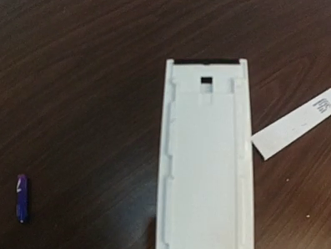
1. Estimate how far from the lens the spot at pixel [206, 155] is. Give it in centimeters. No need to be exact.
8 centimeters from the camera.
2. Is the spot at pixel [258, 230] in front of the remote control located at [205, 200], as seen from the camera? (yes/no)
No
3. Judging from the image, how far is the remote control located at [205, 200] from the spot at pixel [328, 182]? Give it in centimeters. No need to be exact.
Just about 24 centimeters.
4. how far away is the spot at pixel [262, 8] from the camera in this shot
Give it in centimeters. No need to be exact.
39 centimeters or so.
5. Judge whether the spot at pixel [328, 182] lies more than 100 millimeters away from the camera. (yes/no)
Yes
